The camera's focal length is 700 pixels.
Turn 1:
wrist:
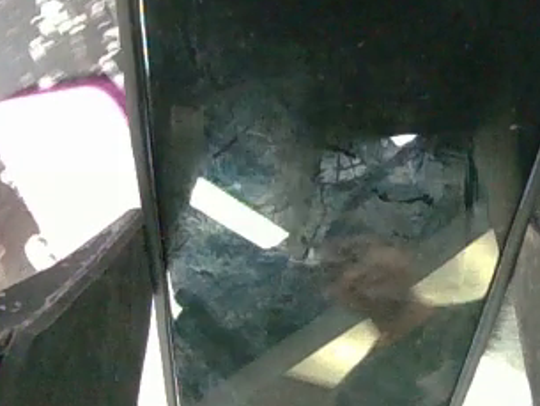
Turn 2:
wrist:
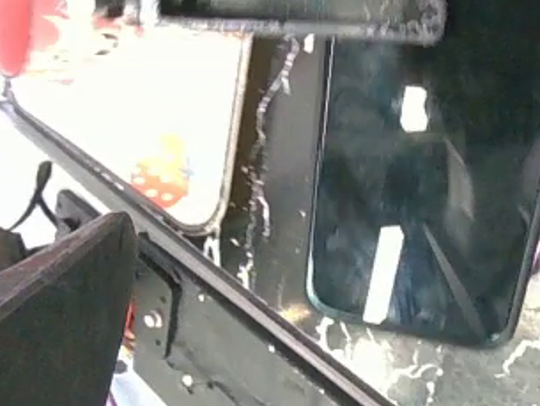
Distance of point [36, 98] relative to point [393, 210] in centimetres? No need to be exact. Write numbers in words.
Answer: fifty-five centimetres
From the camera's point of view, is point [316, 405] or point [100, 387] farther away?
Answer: point [316, 405]
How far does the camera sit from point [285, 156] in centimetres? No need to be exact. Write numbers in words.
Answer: forty-four centimetres
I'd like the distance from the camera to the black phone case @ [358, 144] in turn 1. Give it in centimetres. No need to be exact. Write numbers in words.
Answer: twelve centimetres
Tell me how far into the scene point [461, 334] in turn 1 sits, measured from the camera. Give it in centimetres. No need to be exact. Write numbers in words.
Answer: fifteen centimetres
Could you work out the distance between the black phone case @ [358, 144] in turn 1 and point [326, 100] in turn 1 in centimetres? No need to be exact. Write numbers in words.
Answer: one centimetre
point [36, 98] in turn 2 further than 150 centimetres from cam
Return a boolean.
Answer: false
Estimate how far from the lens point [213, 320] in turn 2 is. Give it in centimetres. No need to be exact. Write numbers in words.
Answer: fifty-two centimetres
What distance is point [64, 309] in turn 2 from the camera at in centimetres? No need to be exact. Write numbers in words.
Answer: twelve centimetres
